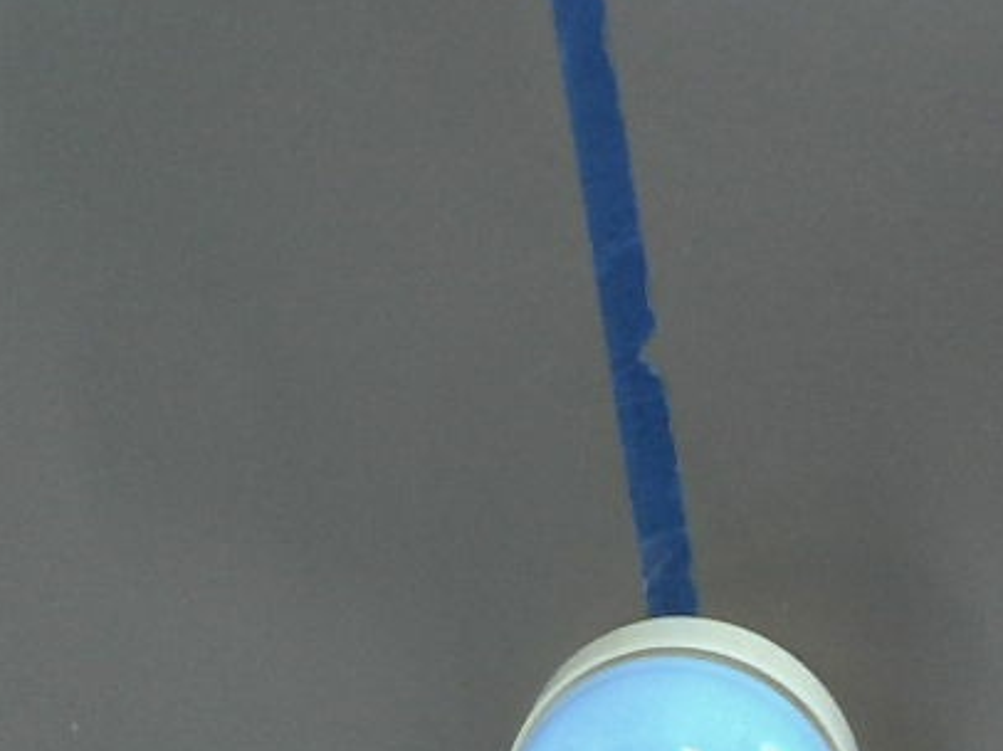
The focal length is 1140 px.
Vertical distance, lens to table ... 21.6 cm
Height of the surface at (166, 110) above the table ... 0.0 cm
